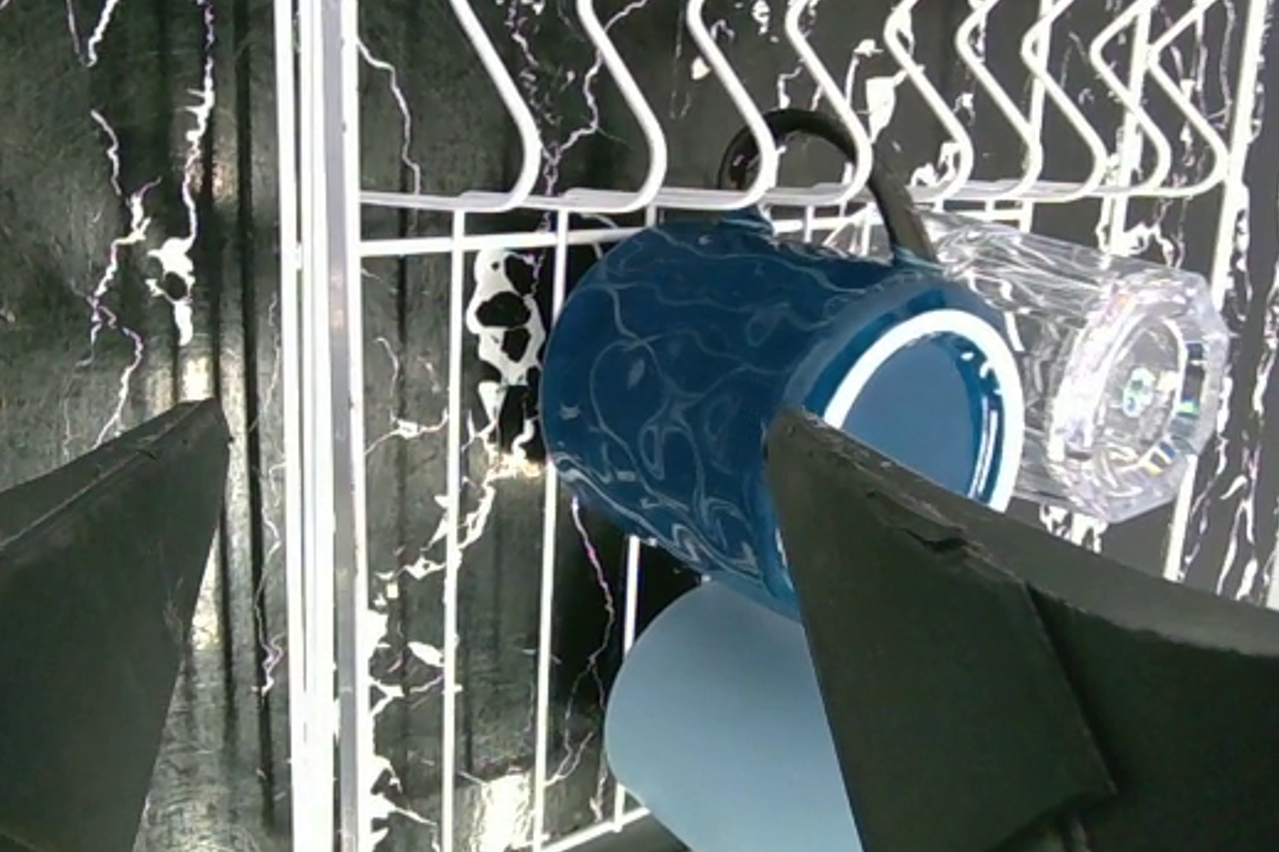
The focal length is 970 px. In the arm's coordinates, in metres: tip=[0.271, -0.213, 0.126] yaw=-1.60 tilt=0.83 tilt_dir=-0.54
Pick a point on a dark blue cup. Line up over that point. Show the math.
Dark blue cup: at (709, 327)
Going straight down, the gripper lands at: (293, 309)
Gap right in the picture ~ 0.072 m
Gap up in the picture ~ 0.003 m
Picture right, in the arm's axes = (cos(yaw), sin(yaw)) = (cos(-1.60), sin(-1.60)) = (-0.029, -1.000)
Picture up, in the arm's axes = (-sin(yaw), cos(yaw)) = (1.000, -0.029)
Move = gap right * picture right + gap up * picture up = 0.072 * (-0.029, -1.000) + 0.003 * (1.000, -0.029) = (0.001, -0.072) m
Goal = tip + move = (0.271, -0.213) + (0.001, -0.072) = (0.272, -0.285) m
Distance to move = sqrt(0.001**2 + (-0.072)**2) = 0.072 m
Already lined up (within 0.02 m)? 0.072 >= 0.02, so no
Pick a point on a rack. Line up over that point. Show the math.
Rack: at (1065, 107)
Going straight down, the gripper lands at: (293, 309)
Gap right in the picture ~ 0.310 m
Gap up in the picture ~ 0.059 m
Picture right, in the arm's axes = (cos(yaw), sin(yaw)) = (cos(-1.60), sin(-1.60)) = (-0.029, -1.000)
Picture up, in the arm's axes = (-sin(yaw), cos(yaw)) = (1.000, -0.029)
Move = gap right * picture right + gap up * picture up = 0.310 * (-0.029, -1.000) + 0.059 * (1.000, -0.029) = (0.050, -0.312) m
Goal = tip + move = (0.271, -0.213) + (0.050, -0.312) = (0.321, -0.525) m
Distance to move = sqrt(0.050**2 + (-0.312)**2) = 0.316 m
Already lined up (within 0.02 m)? 0.316 >= 0.02, so no
